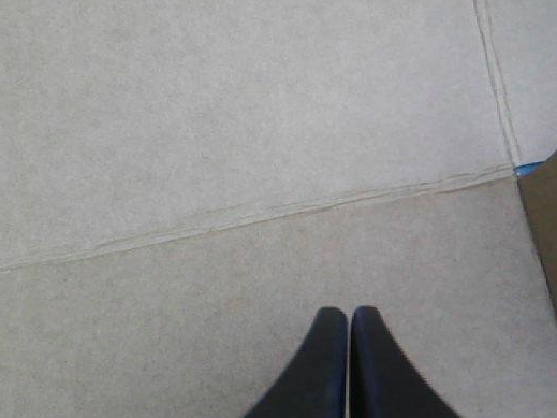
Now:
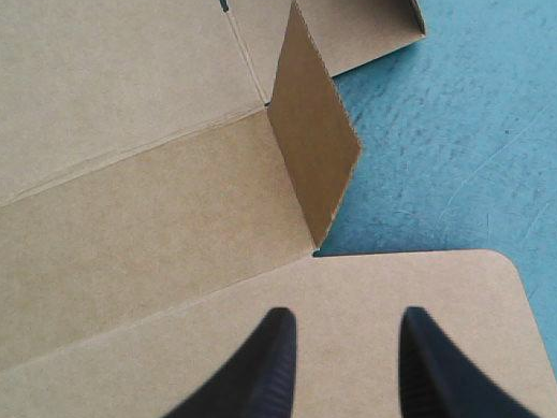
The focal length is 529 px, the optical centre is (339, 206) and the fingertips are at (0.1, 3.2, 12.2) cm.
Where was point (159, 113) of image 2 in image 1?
[331, 155]
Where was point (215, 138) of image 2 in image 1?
[416, 209]
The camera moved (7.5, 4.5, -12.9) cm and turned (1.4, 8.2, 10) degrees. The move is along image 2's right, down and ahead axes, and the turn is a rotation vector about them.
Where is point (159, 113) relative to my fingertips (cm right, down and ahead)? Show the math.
Match in image 1: (331, 155)
Lens distortion: small
Without the rotation = (331, 155) rotated by (-1.4, -8.2, -10) degrees = (247, 176)
Parallax in x = 247 - 159 = 88 px
Pixels from centre = 247 - 339 = -92 px
Depth = (focal length * move right - pixels from centre * move ahead) / parallax = (529 * 7.5 - (-92) * (-12.9)) / 88 = (3967.5 - 1186.8) / 88 = 2780.7 / 88 = 31.6 cm
Right of the camera = (x - centre x) * depth / focal length = (159 - 339) * 31.6 / 529 = -10.8 cm
Down from the camera = (y - centre y) * depth / focal length = (113 - 206) * 31.6 / 529 = -5.6 cm
From the fingertips = (right, down, depth) - fingertips = (-10.8, -5.6, 31.6) - (0.1, 3.2, 12.2) = (-10.9, -8.8, 19.4) cm
Would the fingertips close on that exact spot? no
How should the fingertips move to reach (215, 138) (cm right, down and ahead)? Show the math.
Match in image 1: (416, 209)
Lens distortion: small
Without the rotation = (416, 209) rotated by (-1.4, -8.2, -10) degrees = (341, 215)
Parallax in x = 341 - 215 = 126 px
Pixels from centre = 341 - 339 = 2 px
Depth = (focal length * move right - pixels from centre * move ahead) / parallax = (529 * 7.5 - 2 * (-12.9)) / 126 = (3967.5 - (-25.8)) / 126 = 3993.3 / 126 = 31.7 cm
Right of the camera = (x - centre x) * depth / focal length = (215 - 339) * 31.7 / 529 = -7.4 cm
Down from the camera = (y - centre y) * depth / focal length = (138 - 206) * 31.7 / 529 = -4.1 cm
From the fingertips = (right, down, depth) - fingertips = (-7.4, -4.1, 31.7) - (0.1, 3.2, 12.2) = (-7.5, -7.3, 19.5) cm
Would the fingertips close on that exact spot? no
